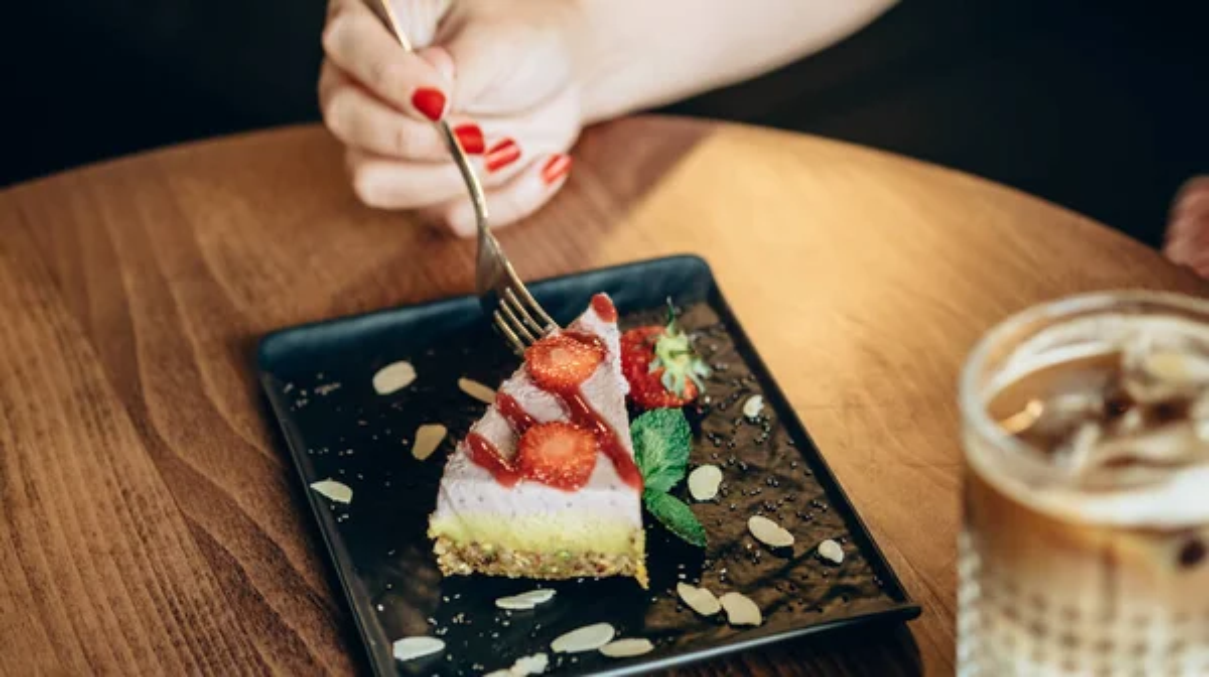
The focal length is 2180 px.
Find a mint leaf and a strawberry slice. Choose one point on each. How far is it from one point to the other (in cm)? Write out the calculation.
Mint leaf: at (661, 448), depth ≈ 73.1 cm
Strawberry slice: at (557, 456), depth ≈ 70.6 cm
Offset across the image ≈ 3.5 cm
Depth offset = 73.1 − 70.6 = 2.5 cm
Straight-line distance = √(offset across the image² + depth offset²) = √(3.5² + 2.5²) = 4.3 cm
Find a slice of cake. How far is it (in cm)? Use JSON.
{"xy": [549, 468], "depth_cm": 70.4}
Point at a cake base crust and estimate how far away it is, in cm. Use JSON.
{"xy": [539, 563], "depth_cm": 71.1}
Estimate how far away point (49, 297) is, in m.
0.853
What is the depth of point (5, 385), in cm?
80.1
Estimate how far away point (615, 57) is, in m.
0.979
